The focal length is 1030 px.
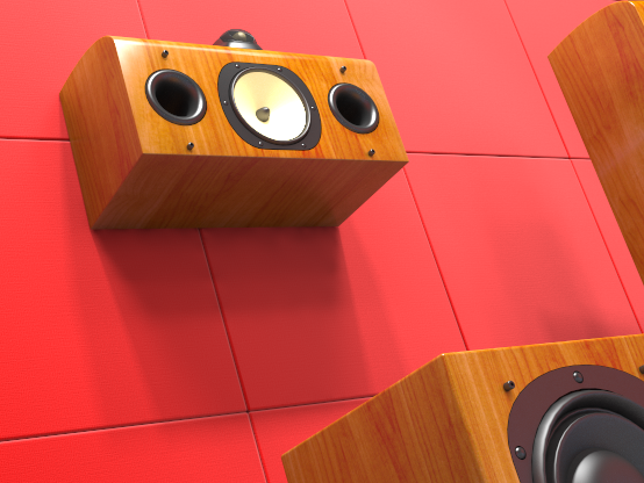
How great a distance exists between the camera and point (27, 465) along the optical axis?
1403 mm

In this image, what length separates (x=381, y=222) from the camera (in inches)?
78.3

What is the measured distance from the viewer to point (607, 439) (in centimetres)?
114

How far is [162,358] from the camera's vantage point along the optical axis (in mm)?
1597

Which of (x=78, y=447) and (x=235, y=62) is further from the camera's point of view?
(x=235, y=62)

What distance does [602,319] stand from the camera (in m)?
2.19

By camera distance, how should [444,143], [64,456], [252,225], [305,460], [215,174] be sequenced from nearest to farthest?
[305,460] → [64,456] → [215,174] → [252,225] → [444,143]

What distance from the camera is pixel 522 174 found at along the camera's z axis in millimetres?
2277

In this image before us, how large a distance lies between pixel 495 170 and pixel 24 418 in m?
1.20

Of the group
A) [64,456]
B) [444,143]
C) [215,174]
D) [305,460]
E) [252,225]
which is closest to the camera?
[305,460]

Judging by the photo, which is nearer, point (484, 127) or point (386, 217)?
point (386, 217)

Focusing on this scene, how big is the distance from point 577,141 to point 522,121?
161 millimetres

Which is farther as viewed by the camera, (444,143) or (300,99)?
(444,143)

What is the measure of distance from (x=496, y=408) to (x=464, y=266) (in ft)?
3.28

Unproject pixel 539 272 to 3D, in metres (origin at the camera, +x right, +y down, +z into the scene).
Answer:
(0.45, 0.06, 2.16)

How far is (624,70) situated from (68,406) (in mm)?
1099

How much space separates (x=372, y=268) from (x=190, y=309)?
40cm

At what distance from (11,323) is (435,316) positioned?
2.65 feet

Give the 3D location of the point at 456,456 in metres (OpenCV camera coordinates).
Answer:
(0.14, 0.22, 1.04)

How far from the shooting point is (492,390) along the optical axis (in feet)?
3.51

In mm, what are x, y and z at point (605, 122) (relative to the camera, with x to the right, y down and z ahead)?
(502, -210, 1888)

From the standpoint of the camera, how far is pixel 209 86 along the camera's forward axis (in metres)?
1.60

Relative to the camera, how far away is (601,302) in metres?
2.21
